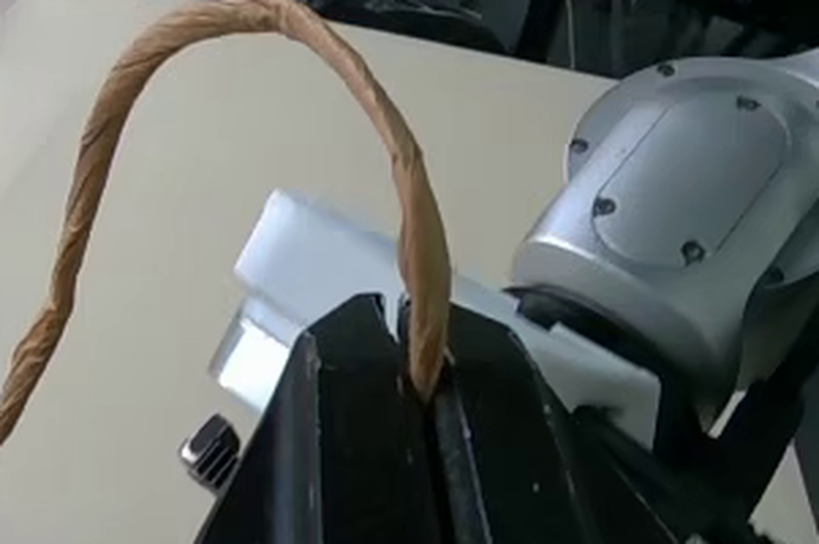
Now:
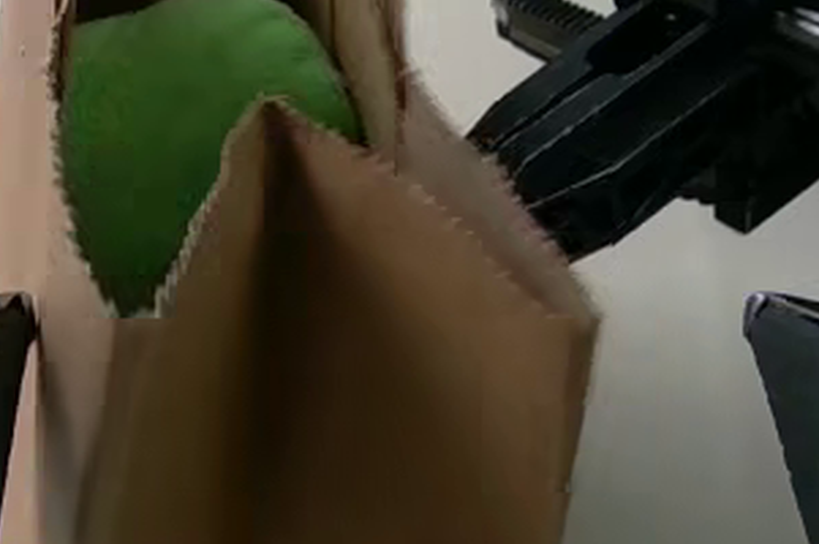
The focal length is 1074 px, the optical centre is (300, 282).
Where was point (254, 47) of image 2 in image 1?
out of view
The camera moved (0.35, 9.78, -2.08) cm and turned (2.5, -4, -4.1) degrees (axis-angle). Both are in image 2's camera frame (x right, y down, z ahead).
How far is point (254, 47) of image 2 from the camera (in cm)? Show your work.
Same point in image 1: out of view, so can't triangulate
Estimated depth: about 11.7 cm
